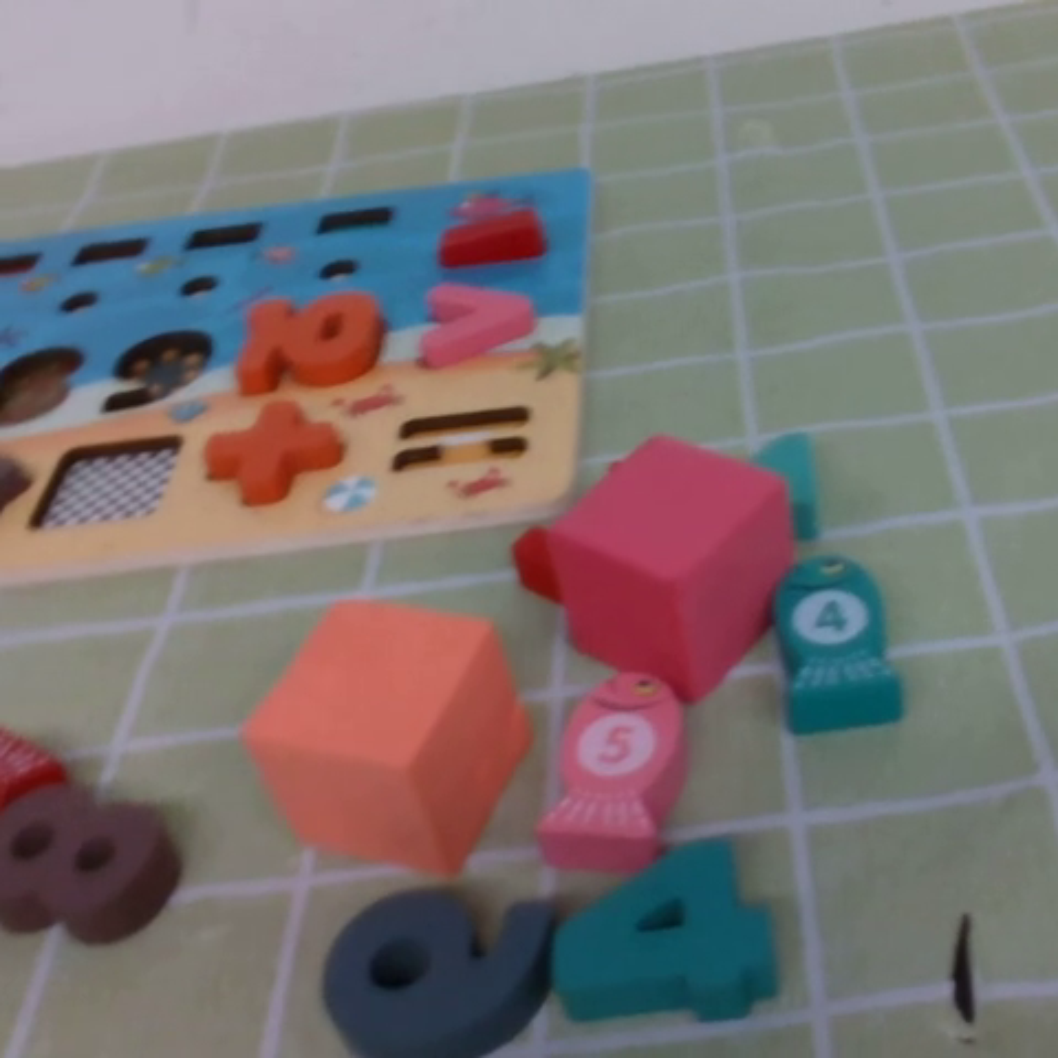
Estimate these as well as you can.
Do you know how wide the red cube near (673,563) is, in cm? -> I'd say 6.0 centimetres.
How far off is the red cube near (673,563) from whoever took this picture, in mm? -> Depth: 263 millimetres.
